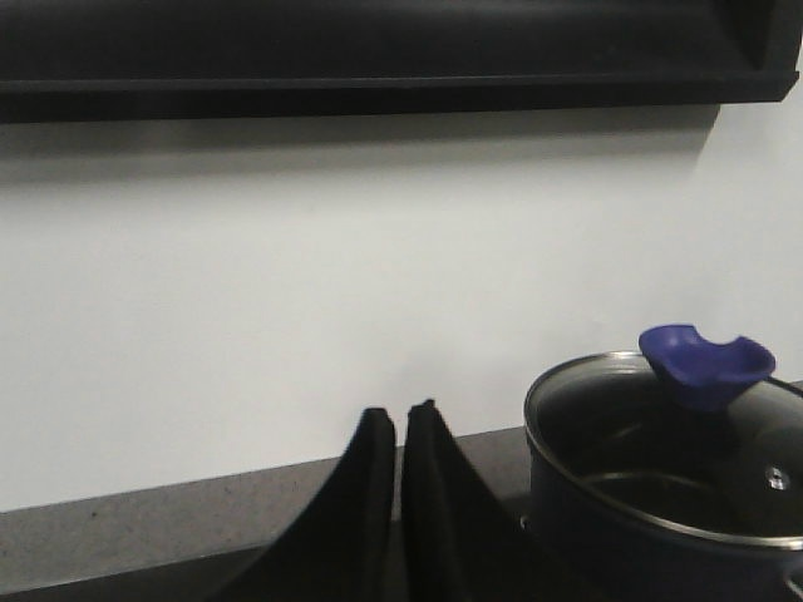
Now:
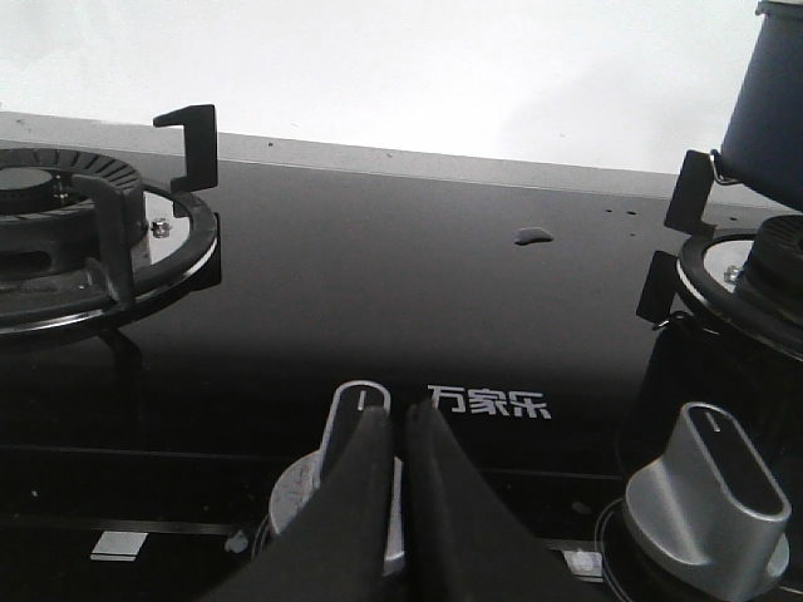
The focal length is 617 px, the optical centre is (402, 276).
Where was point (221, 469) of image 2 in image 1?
out of view
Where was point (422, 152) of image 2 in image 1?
[261, 471]
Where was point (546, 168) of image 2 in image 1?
hidden
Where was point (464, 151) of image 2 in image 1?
[305, 458]
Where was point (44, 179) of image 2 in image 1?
out of view
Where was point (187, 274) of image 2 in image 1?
out of view
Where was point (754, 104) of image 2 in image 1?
[545, 531]
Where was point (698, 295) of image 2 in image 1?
out of view
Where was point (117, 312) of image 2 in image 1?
out of view
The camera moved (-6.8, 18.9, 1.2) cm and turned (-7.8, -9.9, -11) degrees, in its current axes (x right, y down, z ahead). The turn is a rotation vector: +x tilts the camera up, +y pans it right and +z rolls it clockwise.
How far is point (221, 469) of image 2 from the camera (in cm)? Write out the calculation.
In image 1: out of view, so can't triangulate
Estimated depth ≈ 19.5 cm
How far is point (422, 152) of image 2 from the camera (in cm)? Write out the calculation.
In image 1: (261, 471)
Lens distortion: small
Corrected for the turn = (261, 471) rotated by (7.8, 9.9, 11) degrees = (347, 360)
Parallax in y = 360 - 152 = 208 px
Pixels from centre = 360 - 276 = 84 px
Depth = (focal length * move down - pixels from centre * move ahead) / parallax = (617 * 18.9 - 84 * 1.2) / 208 = (11661.3 - 100.8) / 208 = 11560.5 / 208 = 55.6 cm
